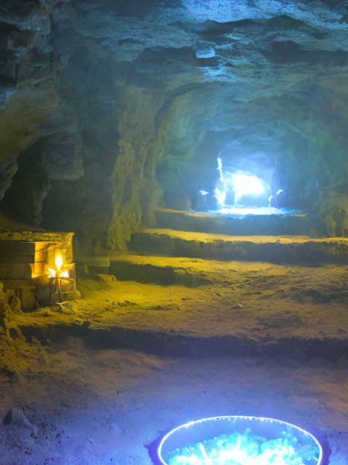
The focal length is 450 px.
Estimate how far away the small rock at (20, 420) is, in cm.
403.9
